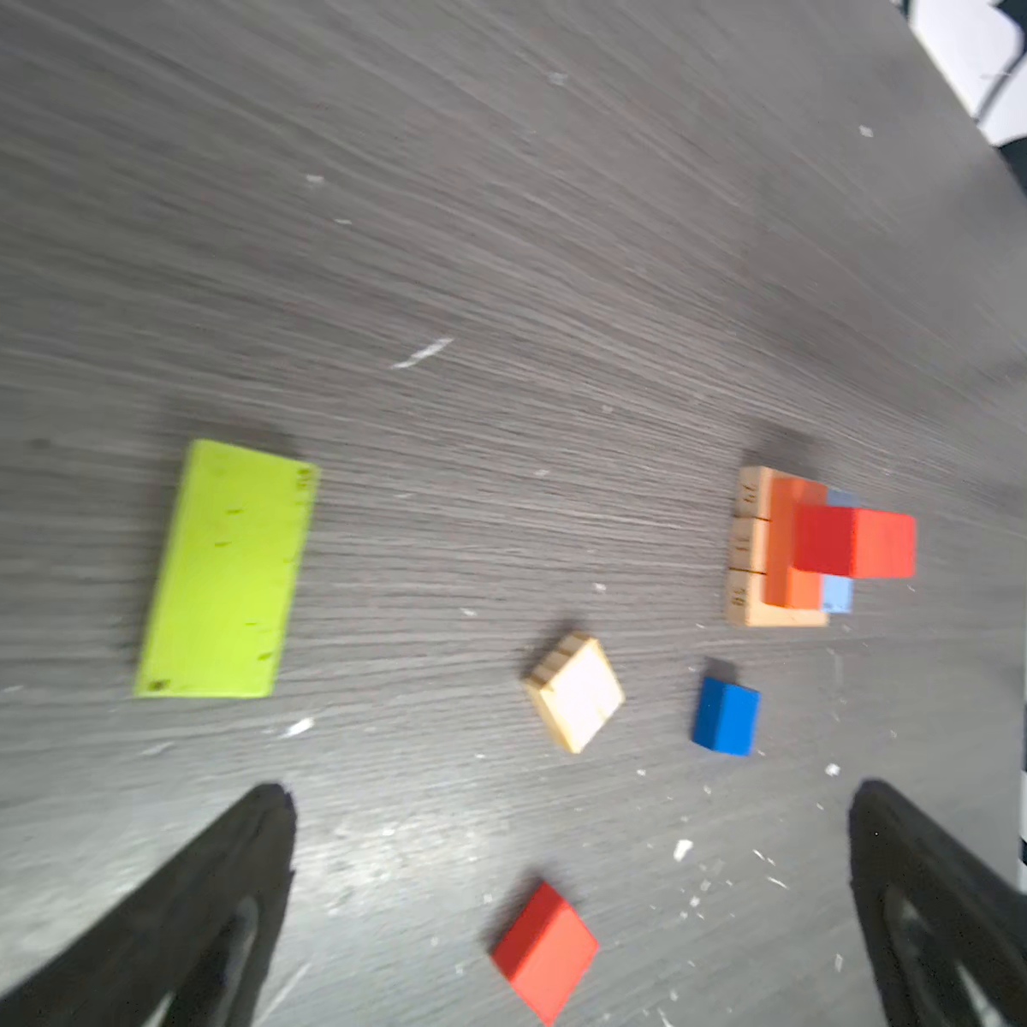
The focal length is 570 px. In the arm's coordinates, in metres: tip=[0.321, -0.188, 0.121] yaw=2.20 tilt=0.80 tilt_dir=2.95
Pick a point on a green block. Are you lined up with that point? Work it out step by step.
Green block: pixel (225, 570)
Where the gripper would land if it went straight down: (348, 677)
Gap right in the picture ≈ -0.037 m
Gap up in the picture ≈ 0.034 m
Picture right, in the arm's axes = (cos(yaw), sin(yaw)) = (cos(2.20), sin(2.20)) = (-0.589, 0.808)
Picture up, in the arm's axes = (-sin(yaw), cos(yaw)) = (-0.808, -0.589)
Move = gap right × picture right + gap up × picture up = -0.037 × (-0.589, 0.808) + 0.034 × (-0.808, -0.589) = (-0.006, -0.050) m
Goal = tip + move = (0.321, -0.188) + (-0.006, -0.050) = (0.315, -0.238) m
Length of the move = √((-0.006)² + (-0.050)²) = 0.050 m
Lined up (within 0.02 m)? 0.050 ≥ 0.02, so no
